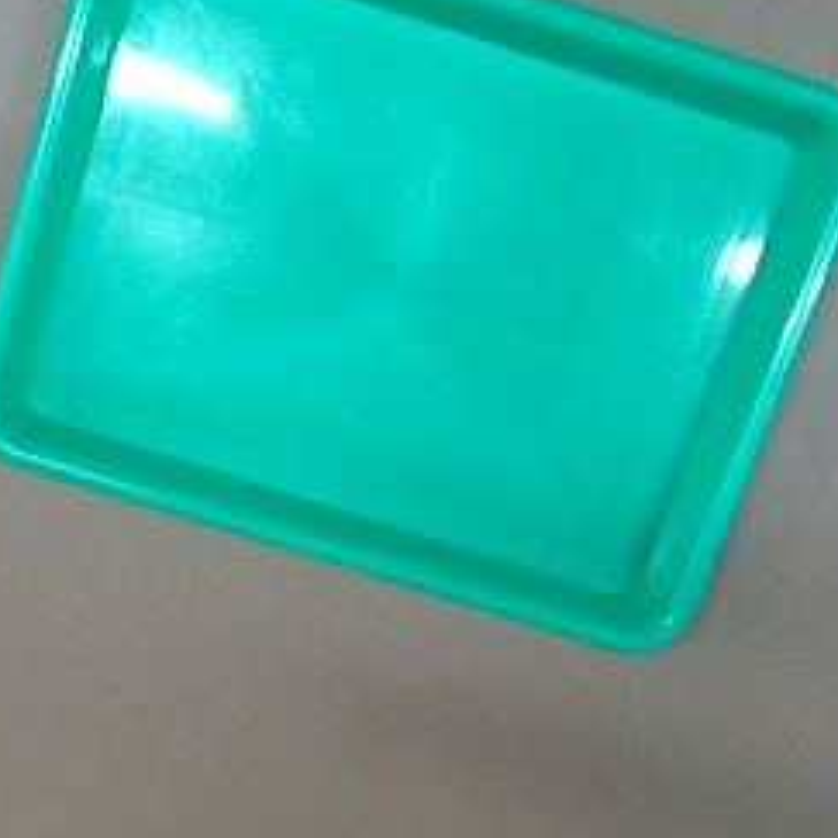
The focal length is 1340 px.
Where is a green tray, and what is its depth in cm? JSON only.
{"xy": [419, 260], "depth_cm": 58.9}
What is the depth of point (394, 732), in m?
0.638
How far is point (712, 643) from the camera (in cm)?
62.3
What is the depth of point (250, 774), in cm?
64.6
